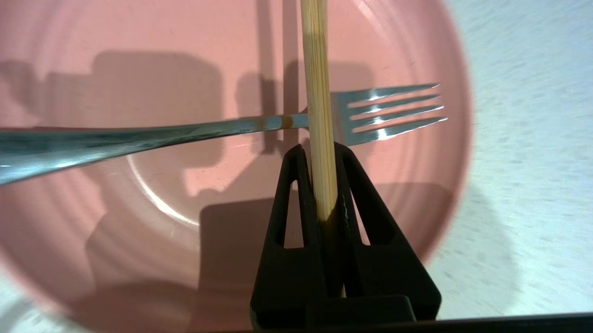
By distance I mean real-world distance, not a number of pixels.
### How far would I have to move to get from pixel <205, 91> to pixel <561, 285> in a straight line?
about 251 millimeters

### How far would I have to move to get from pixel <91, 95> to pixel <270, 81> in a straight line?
about 75 millimeters

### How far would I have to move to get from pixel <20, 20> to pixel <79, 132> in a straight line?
about 41 millimeters

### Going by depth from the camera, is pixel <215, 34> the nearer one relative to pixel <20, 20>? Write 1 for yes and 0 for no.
0

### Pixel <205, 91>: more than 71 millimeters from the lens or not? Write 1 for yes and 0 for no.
1

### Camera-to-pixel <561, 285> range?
about 197 millimeters

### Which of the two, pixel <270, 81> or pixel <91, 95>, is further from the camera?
pixel <270, 81>

